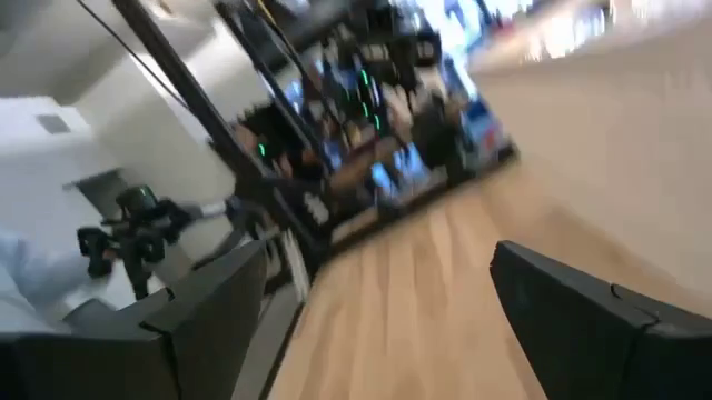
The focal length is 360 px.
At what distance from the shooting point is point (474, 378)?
12.43 inches

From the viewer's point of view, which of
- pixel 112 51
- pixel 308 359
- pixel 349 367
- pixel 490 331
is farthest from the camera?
pixel 112 51

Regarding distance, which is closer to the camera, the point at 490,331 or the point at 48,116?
the point at 490,331

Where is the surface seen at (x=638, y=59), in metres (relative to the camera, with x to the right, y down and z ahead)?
(0.115, -0.057, 0.145)

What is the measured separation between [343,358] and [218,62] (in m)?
3.78

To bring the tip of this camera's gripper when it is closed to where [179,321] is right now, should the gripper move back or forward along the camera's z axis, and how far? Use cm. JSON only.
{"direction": "back", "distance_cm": 4.8}

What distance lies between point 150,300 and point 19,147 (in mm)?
4108

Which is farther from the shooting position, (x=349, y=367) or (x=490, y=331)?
(x=349, y=367)

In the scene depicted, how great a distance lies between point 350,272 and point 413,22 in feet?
1.46

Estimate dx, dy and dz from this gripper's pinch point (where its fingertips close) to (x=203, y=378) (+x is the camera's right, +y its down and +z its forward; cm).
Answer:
(-4.0, 1.6, -4.0)

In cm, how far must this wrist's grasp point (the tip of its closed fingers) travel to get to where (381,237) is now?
67.5

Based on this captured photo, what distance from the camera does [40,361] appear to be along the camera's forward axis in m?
0.04

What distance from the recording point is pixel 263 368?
0.57m

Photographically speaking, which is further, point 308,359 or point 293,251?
point 293,251

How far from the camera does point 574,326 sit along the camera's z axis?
74mm

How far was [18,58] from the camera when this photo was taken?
2.91 m

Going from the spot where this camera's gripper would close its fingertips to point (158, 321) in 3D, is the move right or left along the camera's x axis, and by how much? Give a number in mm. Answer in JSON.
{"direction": "left", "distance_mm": 43}

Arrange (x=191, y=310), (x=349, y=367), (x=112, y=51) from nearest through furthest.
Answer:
(x=191, y=310) < (x=349, y=367) < (x=112, y=51)

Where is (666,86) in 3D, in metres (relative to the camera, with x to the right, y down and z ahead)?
(0.124, -0.045, 0.142)

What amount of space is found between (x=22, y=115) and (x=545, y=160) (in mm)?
4296

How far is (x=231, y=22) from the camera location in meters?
1.77

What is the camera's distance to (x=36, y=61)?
3035 millimetres

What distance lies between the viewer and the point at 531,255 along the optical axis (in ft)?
0.31

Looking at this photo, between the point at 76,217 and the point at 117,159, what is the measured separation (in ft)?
2.69

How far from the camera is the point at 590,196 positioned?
0.29m

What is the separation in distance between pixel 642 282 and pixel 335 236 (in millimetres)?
643

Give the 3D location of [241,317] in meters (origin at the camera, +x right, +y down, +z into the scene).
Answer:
(-0.027, 0.028, 0.086)
